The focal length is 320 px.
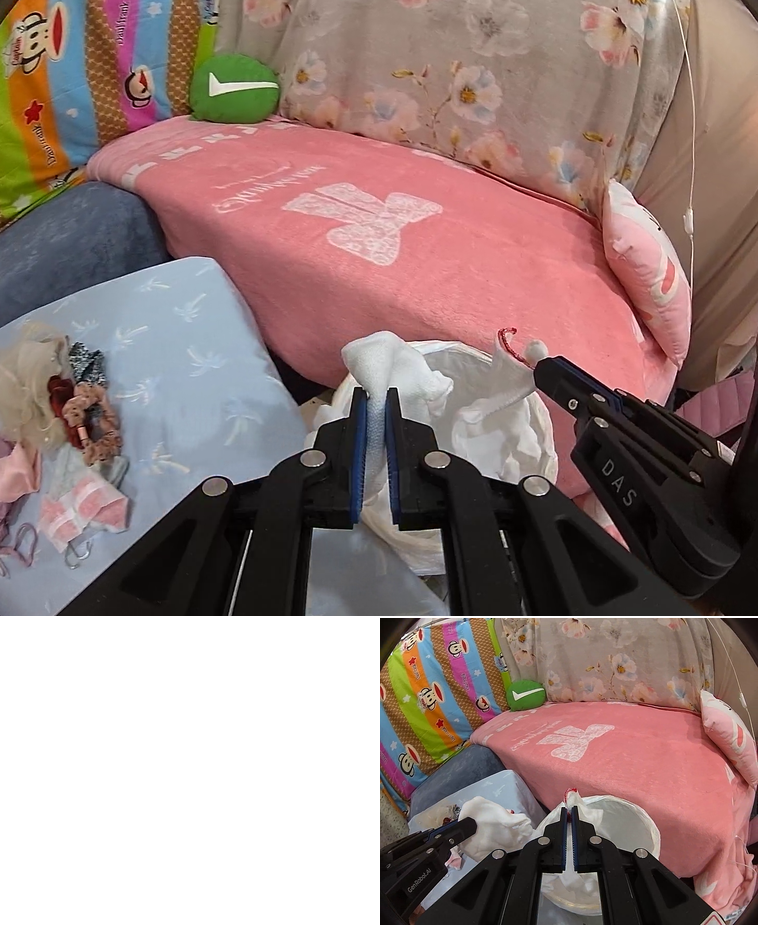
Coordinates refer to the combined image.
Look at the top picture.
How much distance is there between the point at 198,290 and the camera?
383mm

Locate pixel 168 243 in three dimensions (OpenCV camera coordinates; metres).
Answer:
(-0.513, -0.160, 0.642)

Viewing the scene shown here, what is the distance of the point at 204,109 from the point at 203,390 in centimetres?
109.2

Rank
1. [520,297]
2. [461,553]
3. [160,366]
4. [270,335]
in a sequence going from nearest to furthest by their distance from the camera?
[461,553] → [160,366] → [520,297] → [270,335]

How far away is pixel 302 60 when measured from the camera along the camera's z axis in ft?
2.72

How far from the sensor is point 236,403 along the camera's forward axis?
11.10 inches

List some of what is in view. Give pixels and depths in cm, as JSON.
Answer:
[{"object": "blue cushion", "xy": [188, 340], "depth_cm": 32.1}]

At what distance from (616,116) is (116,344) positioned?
112.6 centimetres

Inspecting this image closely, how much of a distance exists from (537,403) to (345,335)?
0.27 meters

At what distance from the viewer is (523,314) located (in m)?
0.41

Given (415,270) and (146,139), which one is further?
(146,139)

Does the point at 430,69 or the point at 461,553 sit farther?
the point at 430,69

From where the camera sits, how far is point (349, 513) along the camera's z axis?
6.5 cm

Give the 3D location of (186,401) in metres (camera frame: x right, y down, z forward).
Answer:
(-0.192, 0.092, 0.267)

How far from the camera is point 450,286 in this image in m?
0.43

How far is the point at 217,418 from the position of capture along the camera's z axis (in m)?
0.26

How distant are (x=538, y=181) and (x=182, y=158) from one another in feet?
3.17

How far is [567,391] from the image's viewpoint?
13.1 cm
